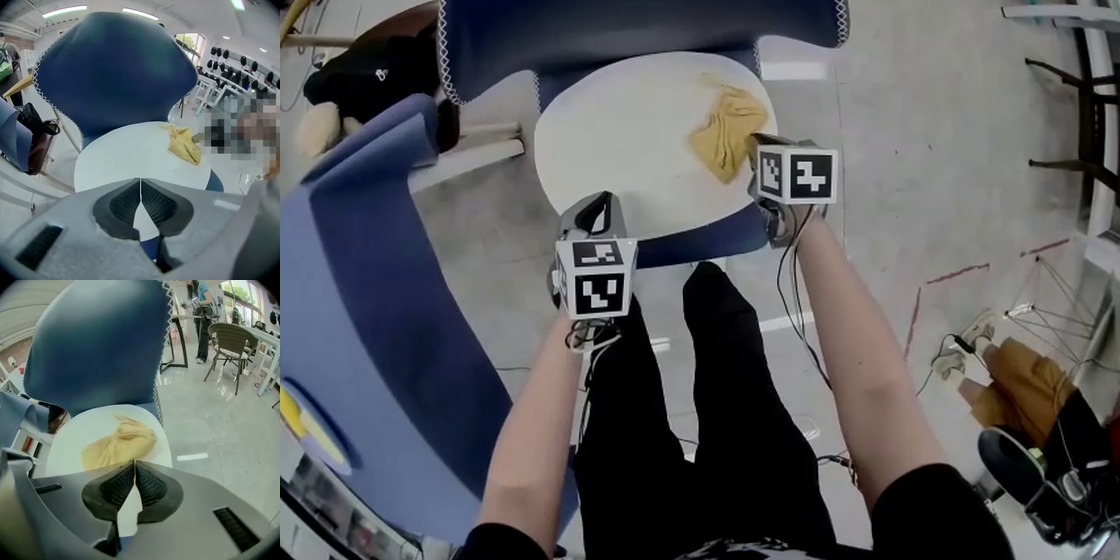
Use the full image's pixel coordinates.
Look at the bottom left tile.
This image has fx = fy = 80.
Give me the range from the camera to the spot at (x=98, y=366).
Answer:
5.8in
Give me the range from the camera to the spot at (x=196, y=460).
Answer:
18.5in
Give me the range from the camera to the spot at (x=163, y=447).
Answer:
5.3in
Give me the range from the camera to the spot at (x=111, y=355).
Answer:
5.1in
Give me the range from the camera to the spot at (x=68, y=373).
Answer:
6.1in
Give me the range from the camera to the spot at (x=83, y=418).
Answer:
9.4in
